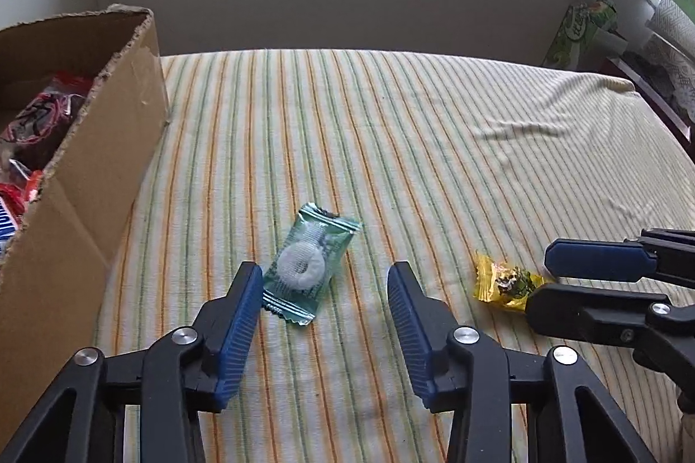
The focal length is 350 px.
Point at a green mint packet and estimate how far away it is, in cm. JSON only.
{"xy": [296, 280], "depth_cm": 11.2}
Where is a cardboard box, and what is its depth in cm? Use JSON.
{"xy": [53, 268], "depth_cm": 6.7}
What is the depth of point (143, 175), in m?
0.133
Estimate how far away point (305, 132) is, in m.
0.166
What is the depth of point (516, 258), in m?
0.134
